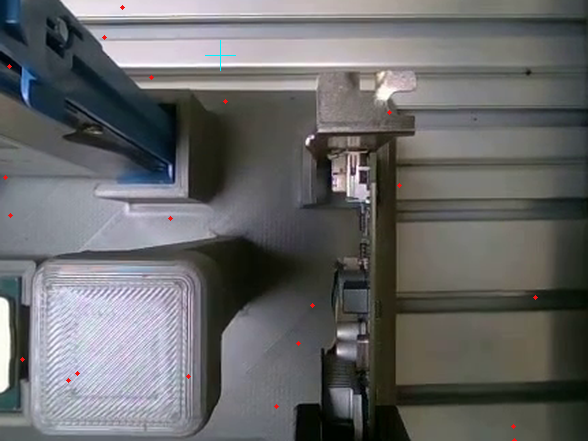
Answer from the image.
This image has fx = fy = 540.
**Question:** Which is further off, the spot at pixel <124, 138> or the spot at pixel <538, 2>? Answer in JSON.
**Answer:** {"result": "spot at pixel <538, 2>"}

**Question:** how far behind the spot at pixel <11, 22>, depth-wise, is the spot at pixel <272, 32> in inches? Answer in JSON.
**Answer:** {"result_in": 6.1}

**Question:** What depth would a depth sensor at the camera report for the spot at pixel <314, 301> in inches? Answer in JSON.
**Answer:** {"result_in": 8.9}

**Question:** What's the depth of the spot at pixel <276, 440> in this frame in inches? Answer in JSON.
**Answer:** {"result_in": 8.8}

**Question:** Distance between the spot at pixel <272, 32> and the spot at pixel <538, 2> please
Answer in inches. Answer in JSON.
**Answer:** {"result_in": 4.6}

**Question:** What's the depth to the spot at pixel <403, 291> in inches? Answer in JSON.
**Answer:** {"result_in": 9.1}

